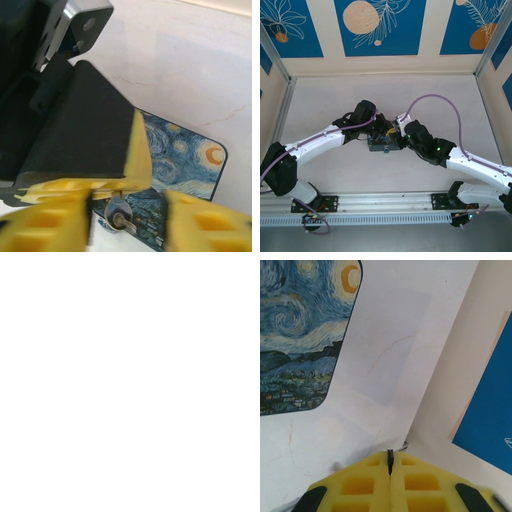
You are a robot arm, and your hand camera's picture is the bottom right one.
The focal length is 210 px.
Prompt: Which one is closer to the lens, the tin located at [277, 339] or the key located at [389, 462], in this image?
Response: the key

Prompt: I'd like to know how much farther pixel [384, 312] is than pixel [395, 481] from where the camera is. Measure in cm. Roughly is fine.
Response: roughly 26cm

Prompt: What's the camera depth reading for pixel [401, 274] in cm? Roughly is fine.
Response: roughly 32cm

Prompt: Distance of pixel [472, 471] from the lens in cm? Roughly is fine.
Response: roughly 60cm

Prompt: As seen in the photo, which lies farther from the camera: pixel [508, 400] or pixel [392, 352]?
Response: pixel [508, 400]

